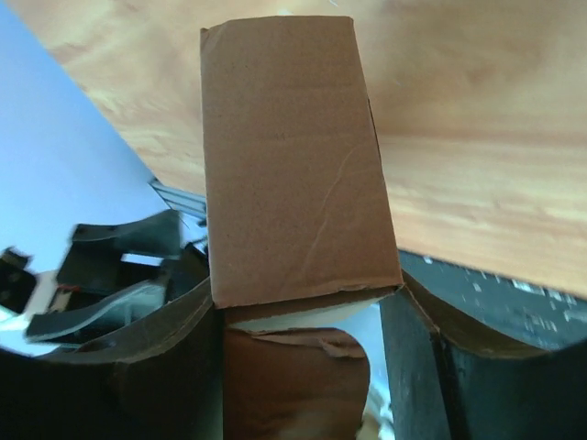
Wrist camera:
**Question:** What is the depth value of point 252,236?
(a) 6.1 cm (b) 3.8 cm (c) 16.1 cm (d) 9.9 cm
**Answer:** (d) 9.9 cm

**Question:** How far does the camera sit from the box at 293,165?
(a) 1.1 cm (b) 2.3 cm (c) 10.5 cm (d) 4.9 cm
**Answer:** (c) 10.5 cm

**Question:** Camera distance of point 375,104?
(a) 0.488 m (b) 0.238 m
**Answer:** (b) 0.238 m

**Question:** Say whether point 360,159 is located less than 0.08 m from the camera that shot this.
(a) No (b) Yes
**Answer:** (a) No

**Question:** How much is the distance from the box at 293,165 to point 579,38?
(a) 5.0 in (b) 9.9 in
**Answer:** (a) 5.0 in

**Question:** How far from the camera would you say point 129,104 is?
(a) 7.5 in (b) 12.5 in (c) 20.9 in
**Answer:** (c) 20.9 in

